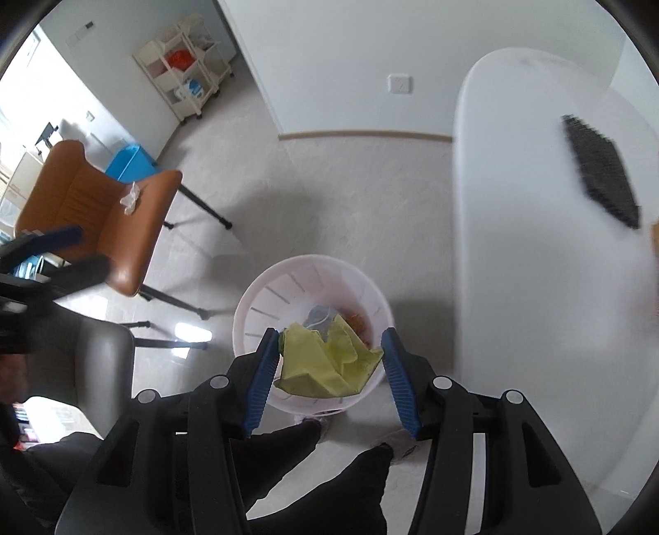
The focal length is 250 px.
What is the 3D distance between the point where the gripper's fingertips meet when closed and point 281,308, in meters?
0.39

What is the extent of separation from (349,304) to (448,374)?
0.52 m

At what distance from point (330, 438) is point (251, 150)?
1420mm

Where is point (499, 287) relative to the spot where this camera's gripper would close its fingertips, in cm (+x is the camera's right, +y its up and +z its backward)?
(10.8, 2.7, -0.7)

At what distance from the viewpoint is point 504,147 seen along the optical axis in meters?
0.17

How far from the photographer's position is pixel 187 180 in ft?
4.24

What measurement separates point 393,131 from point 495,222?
115.3 cm

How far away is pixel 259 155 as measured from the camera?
1220mm

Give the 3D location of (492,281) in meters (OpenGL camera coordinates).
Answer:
(0.104, -0.006, -0.139)

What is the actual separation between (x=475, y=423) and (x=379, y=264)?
880mm

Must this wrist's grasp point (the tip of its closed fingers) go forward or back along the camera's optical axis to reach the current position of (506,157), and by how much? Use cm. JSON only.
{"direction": "forward", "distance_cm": 3.4}

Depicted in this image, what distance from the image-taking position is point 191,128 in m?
1.50

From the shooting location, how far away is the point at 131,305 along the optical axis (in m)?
1.11

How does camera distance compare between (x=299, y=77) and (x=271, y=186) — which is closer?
(x=299, y=77)

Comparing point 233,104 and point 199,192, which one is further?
point 233,104

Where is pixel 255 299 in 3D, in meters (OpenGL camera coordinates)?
(-0.127, -0.046, -0.421)

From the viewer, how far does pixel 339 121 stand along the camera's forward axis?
1085 mm

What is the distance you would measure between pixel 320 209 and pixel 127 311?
1.22m

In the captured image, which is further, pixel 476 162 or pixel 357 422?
pixel 357 422

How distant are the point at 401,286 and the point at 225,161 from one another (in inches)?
45.51

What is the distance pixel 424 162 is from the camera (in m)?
1.04

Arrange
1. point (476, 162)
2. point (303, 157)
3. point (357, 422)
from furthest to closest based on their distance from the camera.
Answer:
point (303, 157) → point (357, 422) → point (476, 162)

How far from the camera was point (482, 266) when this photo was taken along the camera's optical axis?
0.468 feet

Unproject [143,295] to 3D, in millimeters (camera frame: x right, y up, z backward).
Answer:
(-1006, -127, -1106)

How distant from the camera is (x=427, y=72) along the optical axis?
0.72 m

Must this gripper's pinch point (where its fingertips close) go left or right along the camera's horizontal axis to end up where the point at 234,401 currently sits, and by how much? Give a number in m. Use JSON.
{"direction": "left", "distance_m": 0.031}

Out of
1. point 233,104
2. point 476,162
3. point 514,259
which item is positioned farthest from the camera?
point 233,104
